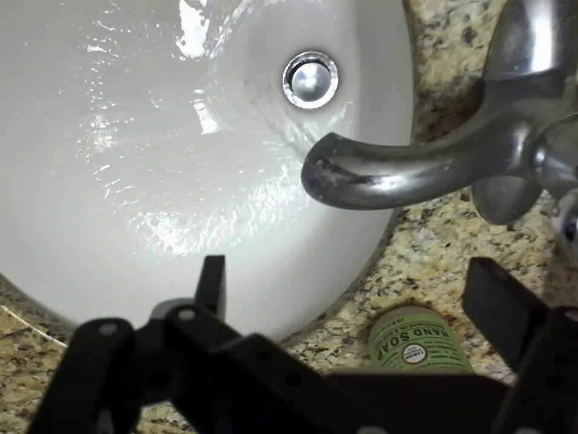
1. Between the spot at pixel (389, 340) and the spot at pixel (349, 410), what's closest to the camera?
The spot at pixel (349, 410)
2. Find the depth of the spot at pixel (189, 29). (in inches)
About 14.8 inches
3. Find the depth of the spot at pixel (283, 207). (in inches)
About 17.9 inches
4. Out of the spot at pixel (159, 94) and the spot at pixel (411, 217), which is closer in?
The spot at pixel (411, 217)
